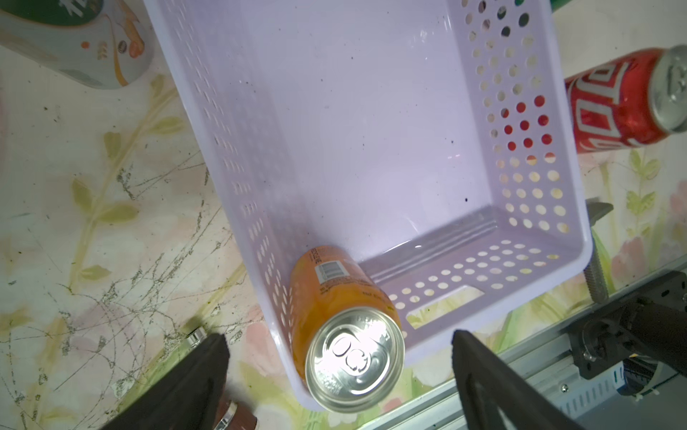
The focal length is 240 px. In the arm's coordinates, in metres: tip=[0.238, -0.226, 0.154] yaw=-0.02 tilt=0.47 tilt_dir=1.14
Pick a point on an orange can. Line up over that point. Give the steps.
Orange can: pixel (347, 344)
Spot straight below the gripper: (328, 313)
Gap right in the picture ~ 0.010 m
Gap up in the picture ~ -0.015 m
Picture right, in the arm's axes = (cos(yaw), sin(yaw)) = (cos(-0.02), sin(-0.02)) = (1.000, -0.020)
Picture up, in the arm's axes = (-sin(yaw), cos(yaw)) = (0.020, 1.000)
Move = gap right * picture right + gap up * picture up = 0.010 * (1.000, -0.020) + (-0.015) * (0.020, 1.000) = (0.010, -0.015) m
Target = tip + move = (0.238, -0.226) + (0.010, -0.015) = (0.248, -0.241) m
Length of the move = sqrt(0.010**2 + (-0.015)**2) = 0.018 m
Lined up to begin with (within 0.02 m)? 0.018 < 0.02, so yes
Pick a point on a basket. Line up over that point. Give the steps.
Basket: pixel (380, 120)
Spot straight below the gripper: (328, 313)
Gap right in the picture ~ 0.070 m
Gap up in the picture ~ 0.127 m
Picture right, in the arm's axes = (cos(yaw), sin(yaw)) = (cos(-0.02), sin(-0.02)) = (1.000, -0.020)
Picture up, in the arm's axes = (-sin(yaw), cos(yaw)) = (0.020, 1.000)
Move = gap right * picture right + gap up * picture up = 0.070 * (1.000, -0.020) + 0.127 * (0.020, 1.000) = (0.073, 0.126) m
Target = tip + move = (0.238, -0.226) + (0.073, 0.126) = (0.311, -0.100) m
Length of the move = sqrt(0.073**2 + 0.126**2) = 0.146 m
Lined up to begin with (within 0.02 m)? 0.146 >= 0.02, so no
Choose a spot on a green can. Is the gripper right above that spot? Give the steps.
Green can: pixel (87, 38)
Spot straight below the gripper: (328, 313)
Gap right in the picture ~ -0.131 m
Gap up in the picture ~ 0.141 m
Picture right, in the arm's axes = (cos(yaw), sin(yaw)) = (cos(-0.02), sin(-0.02)) = (1.000, -0.020)
Picture up, in the arm's axes = (-sin(yaw), cos(yaw)) = (0.020, 1.000)
Move = gap right * picture right + gap up * picture up = -0.131 * (1.000, -0.020) + 0.141 * (0.020, 1.000) = (-0.128, 0.144) m
Target = tip + move = (0.238, -0.226) + (-0.128, 0.144) = (0.110, -0.082) m
Length of the move = sqrt((-0.128)**2 + 0.144**2) = 0.193 m
Lined up (within 0.02 m)? 0.193 >= 0.02, so no
